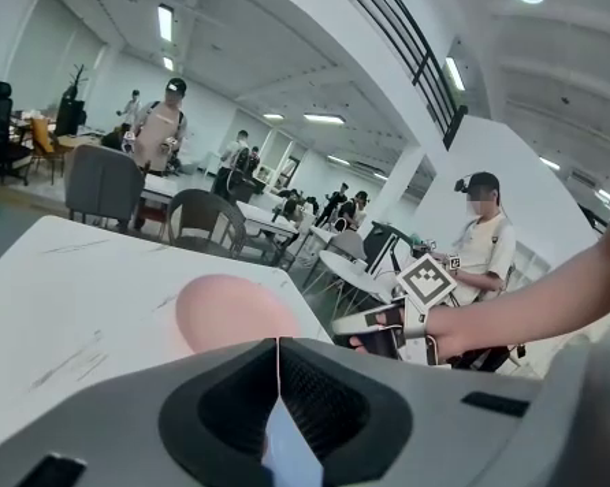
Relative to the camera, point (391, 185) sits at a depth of ten feet.
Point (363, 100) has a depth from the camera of ten feet.
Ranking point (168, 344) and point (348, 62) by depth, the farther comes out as point (348, 62).
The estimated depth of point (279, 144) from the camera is seventeen feet.
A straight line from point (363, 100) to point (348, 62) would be five feet long.
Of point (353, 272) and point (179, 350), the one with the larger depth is point (353, 272).
